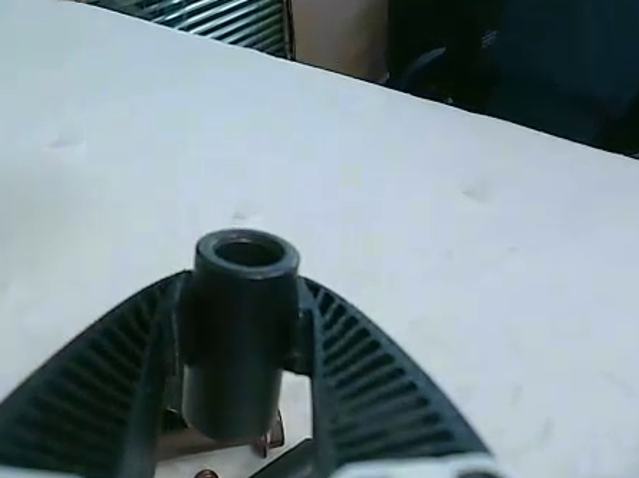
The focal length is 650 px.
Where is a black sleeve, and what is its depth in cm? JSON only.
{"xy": [244, 338], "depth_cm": 12.2}
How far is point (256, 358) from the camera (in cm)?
12.4
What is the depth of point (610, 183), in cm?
38.4
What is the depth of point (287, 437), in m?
0.245
